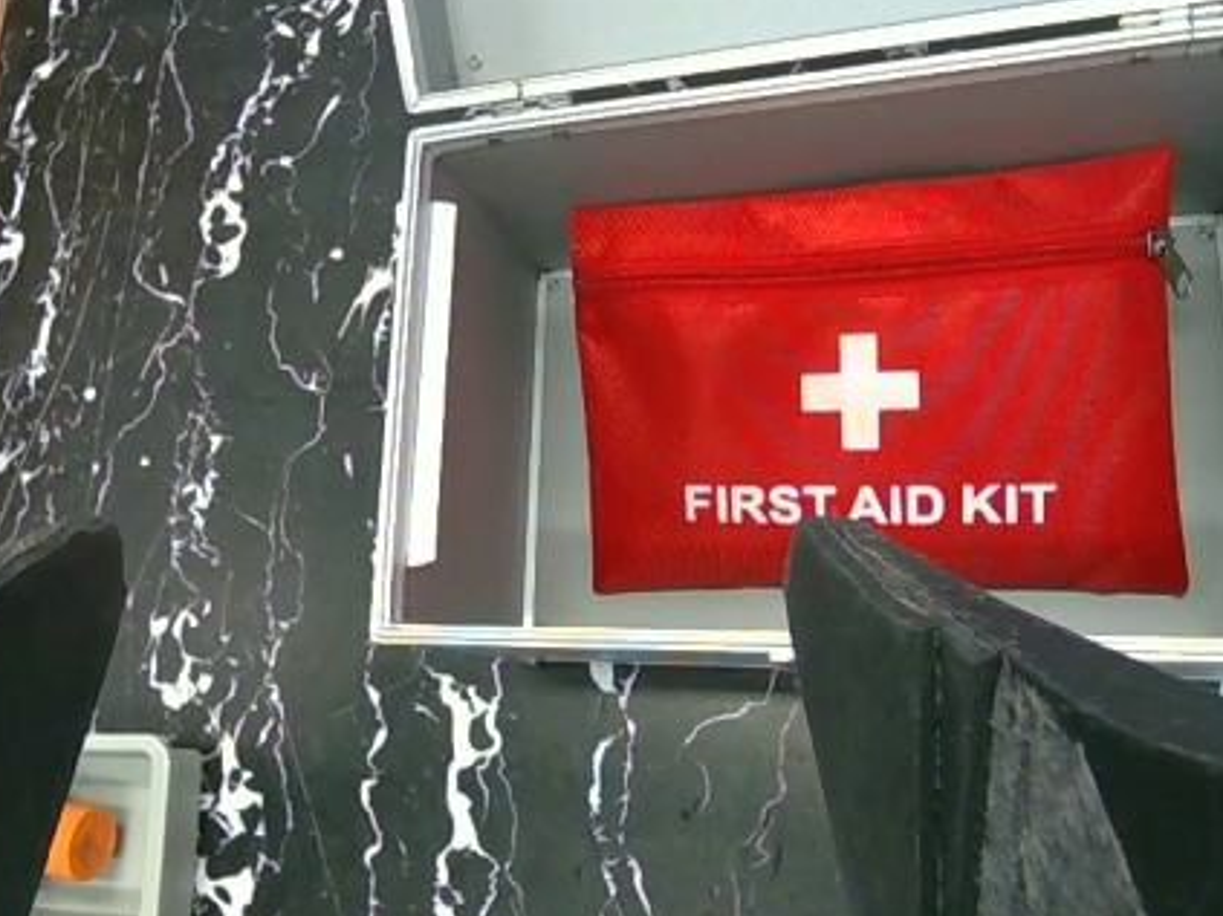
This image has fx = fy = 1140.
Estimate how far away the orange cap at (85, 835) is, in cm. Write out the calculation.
Physical size ≈ 2.7 cm
Edge pixels: (75, 880), (93, 807)
Apparent size = √((93 - 75)² + (880 - 807)²) = 75 px
Distance from the camera = focal length × physical size / apparent size = 1140 × 2.7 / 75 = 41.0 cm
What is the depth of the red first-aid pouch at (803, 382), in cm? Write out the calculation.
Physical size ≈ 18.0 cm
Edge pixels: (586, 390), (1170, 369)
Apparent size = √((1170 - 586)² + (390 - 369)²) = 584 px
Distance from the camera = focal length × physical size / apparent size = 1140 × 18.0 / 584 = 35.1 cm
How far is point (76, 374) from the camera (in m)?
0.533
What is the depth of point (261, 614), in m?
0.467
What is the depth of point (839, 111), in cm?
32.7
